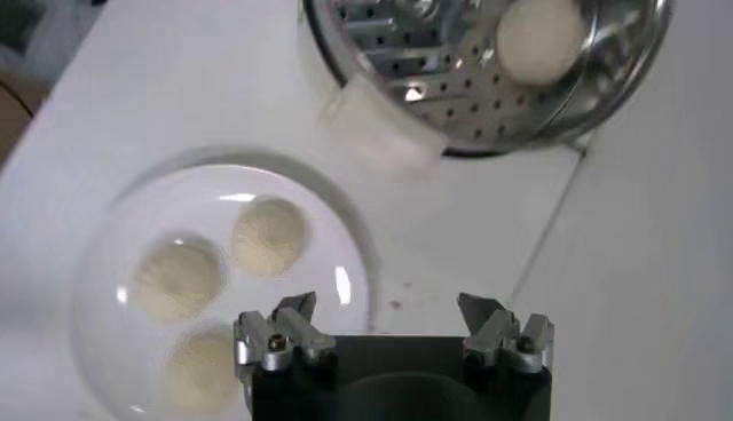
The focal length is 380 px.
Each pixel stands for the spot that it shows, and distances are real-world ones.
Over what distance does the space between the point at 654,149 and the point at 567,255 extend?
0.18 meters

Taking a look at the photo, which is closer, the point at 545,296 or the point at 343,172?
the point at 343,172

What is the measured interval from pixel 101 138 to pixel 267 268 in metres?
0.22

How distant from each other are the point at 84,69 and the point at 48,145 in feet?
0.28

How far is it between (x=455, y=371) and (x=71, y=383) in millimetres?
444

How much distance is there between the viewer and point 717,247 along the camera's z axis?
1.692 feet

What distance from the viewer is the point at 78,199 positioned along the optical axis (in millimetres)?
386

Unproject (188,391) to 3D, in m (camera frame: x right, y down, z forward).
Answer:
(-0.203, 0.200, 0.413)

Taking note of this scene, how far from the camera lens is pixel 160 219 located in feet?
1.26

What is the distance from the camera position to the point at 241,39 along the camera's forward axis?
416 mm

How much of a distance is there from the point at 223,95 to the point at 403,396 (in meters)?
0.39

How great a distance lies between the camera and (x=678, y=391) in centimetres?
52.0

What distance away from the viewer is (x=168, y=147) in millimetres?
404

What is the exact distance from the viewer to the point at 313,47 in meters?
0.43

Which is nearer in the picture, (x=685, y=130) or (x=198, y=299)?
(x=198, y=299)

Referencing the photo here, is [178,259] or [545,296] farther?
[545,296]

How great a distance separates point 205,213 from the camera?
40.0cm

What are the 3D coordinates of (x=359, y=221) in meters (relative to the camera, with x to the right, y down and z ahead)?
(-0.014, 0.011, 0.453)

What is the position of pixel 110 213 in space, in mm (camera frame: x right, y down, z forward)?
(-275, 1, 393)

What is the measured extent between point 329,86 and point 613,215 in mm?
411

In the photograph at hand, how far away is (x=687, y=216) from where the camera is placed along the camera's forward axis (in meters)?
0.51
